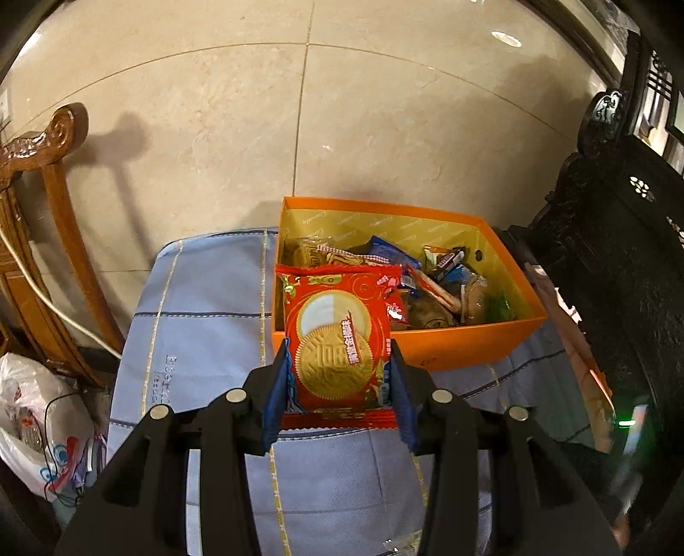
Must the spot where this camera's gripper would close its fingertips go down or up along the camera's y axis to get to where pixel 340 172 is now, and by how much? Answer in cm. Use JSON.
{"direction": "up", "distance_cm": 19.3}

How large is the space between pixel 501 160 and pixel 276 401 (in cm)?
46.5

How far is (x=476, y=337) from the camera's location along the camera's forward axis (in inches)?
9.19

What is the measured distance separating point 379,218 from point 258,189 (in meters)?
0.18

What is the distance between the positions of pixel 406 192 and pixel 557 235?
1.017ft

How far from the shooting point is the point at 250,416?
0.230ft

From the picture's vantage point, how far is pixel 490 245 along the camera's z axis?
349 millimetres

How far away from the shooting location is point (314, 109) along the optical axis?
28.0 centimetres

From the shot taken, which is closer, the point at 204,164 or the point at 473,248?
the point at 204,164

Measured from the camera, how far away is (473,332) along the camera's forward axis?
0.740ft

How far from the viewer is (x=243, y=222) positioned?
383mm

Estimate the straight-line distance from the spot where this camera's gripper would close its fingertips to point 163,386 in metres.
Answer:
0.20

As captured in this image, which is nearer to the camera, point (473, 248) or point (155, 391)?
point (155, 391)

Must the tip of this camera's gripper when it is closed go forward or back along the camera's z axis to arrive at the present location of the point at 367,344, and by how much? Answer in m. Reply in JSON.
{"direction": "back", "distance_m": 0.024}

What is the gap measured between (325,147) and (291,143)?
4.6 centimetres

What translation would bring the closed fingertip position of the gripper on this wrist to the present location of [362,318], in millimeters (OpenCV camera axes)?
(10, -20, -20)

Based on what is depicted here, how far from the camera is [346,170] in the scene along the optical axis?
13.70 inches

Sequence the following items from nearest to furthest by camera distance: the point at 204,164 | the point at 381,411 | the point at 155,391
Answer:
the point at 381,411 → the point at 155,391 → the point at 204,164

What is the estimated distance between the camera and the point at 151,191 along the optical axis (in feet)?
1.03

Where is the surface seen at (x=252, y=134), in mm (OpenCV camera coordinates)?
(-114, -196, 292)

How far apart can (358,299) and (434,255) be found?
314 millimetres

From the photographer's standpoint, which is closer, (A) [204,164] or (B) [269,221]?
(A) [204,164]

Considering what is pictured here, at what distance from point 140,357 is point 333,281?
25.3cm

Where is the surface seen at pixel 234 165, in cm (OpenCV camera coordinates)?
(-14.4, -16.4, 31.8)

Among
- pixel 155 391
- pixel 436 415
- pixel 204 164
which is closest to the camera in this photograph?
pixel 436 415

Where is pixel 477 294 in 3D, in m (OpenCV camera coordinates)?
(0.186, 0.014, 0.320)

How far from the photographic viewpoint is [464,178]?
0.37 metres
